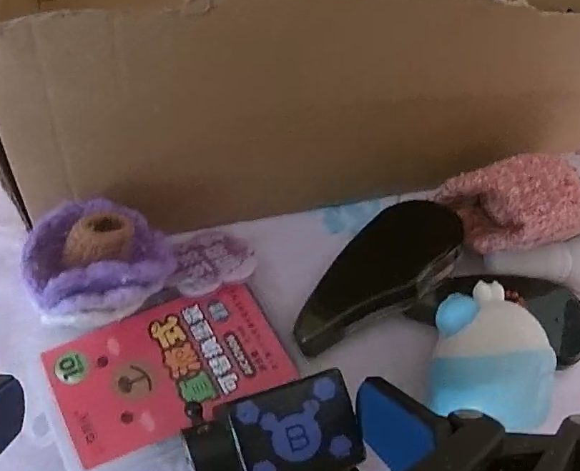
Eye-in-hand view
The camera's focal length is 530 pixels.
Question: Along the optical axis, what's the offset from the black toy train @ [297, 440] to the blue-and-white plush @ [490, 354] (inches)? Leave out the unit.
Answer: 0.9

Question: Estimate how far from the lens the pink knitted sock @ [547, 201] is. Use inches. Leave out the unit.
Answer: 7.0

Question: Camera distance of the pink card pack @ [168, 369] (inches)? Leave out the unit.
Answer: 6.6

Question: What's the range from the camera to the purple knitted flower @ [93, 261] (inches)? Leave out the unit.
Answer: 5.9

